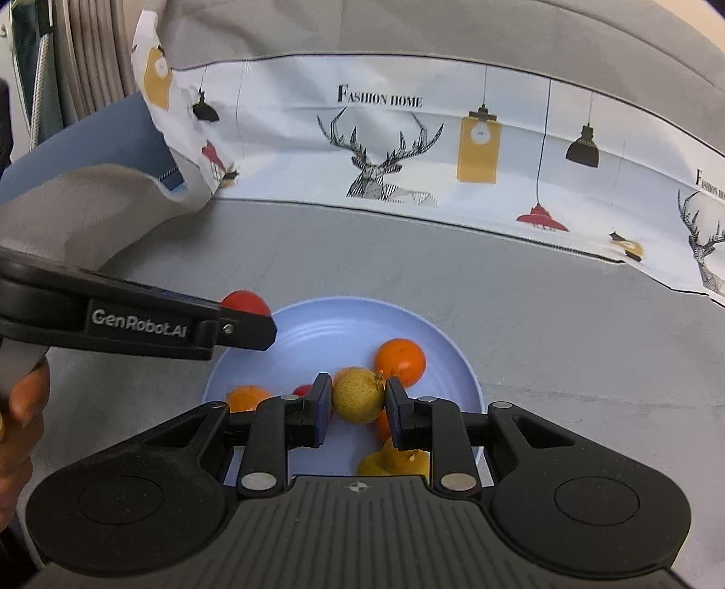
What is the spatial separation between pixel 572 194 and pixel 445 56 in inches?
11.15

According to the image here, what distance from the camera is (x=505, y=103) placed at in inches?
15.56

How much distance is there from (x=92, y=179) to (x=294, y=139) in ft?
1.146

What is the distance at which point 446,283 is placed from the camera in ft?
1.083

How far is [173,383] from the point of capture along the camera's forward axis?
24.6 centimetres

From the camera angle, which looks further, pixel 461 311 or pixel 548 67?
pixel 548 67

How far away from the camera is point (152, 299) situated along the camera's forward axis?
8.9 centimetres

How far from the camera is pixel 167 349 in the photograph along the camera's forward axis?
0.325 ft

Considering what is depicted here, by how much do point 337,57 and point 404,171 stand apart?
0.211 metres

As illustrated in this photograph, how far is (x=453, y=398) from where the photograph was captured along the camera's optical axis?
24.0 cm

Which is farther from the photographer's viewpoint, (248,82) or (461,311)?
(248,82)

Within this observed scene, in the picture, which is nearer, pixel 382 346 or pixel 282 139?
pixel 382 346

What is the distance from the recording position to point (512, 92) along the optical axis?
38.2cm

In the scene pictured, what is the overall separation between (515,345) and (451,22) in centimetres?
44.4

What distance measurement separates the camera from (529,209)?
42.8 centimetres

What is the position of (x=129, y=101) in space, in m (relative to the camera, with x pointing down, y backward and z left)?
(-0.319, -0.363, 0.367)

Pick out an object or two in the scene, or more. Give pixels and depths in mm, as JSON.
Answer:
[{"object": "blue plate", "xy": [317, 326], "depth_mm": 284}]

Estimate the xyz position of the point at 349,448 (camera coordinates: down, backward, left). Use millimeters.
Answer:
(100, -218, 8)
